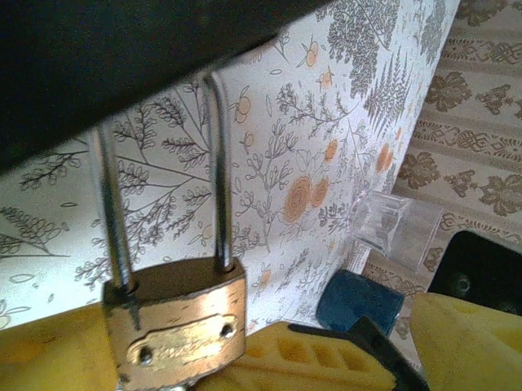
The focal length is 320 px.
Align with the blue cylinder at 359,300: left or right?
Right, no doubt.
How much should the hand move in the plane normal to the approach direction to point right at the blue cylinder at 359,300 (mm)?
It's 112mm to the right and 207mm down.
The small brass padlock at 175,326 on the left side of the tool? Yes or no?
yes
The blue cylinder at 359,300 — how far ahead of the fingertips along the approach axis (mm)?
Something like 219mm.
